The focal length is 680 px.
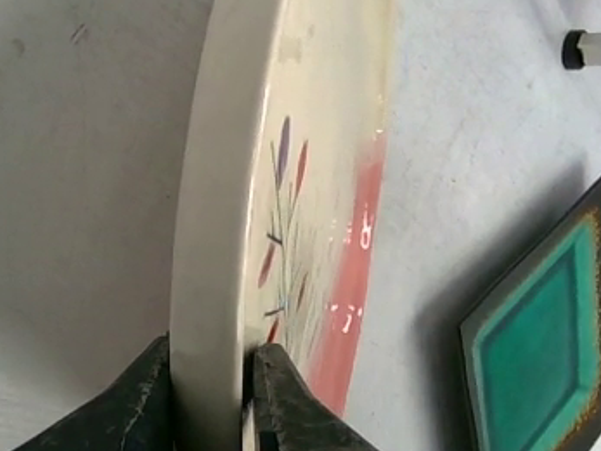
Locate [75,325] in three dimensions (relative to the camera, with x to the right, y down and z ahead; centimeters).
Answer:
(-7.3, 3.2, 21.3)

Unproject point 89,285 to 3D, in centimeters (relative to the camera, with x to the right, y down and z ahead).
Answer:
(-6.8, 1.9, 21.4)

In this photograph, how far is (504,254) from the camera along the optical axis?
1.380 ft

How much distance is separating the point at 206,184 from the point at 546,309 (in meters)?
0.38

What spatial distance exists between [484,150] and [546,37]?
0.09 m

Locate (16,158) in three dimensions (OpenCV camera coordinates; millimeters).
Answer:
(-82, -19, 191)

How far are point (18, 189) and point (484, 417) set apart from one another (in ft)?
1.01

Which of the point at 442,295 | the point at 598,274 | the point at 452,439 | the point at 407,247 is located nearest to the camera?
the point at 407,247

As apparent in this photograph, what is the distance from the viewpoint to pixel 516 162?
0.41 m

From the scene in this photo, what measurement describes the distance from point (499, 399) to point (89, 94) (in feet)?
1.06

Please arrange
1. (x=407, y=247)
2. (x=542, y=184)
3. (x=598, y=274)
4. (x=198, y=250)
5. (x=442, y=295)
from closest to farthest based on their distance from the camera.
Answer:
(x=198, y=250), (x=407, y=247), (x=442, y=295), (x=542, y=184), (x=598, y=274)

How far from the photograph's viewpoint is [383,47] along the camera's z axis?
0.26 meters

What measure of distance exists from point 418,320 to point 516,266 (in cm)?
6.6

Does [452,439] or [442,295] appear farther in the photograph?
[452,439]

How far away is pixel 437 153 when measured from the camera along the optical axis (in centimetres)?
35.0

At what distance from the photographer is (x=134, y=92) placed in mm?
217

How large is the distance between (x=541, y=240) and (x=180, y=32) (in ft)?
0.85

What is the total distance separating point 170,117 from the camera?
0.23 metres

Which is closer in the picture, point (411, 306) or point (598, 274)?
point (411, 306)

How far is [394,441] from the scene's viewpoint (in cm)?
36.2

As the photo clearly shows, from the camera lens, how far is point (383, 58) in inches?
10.18

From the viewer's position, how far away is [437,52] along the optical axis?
33.7cm
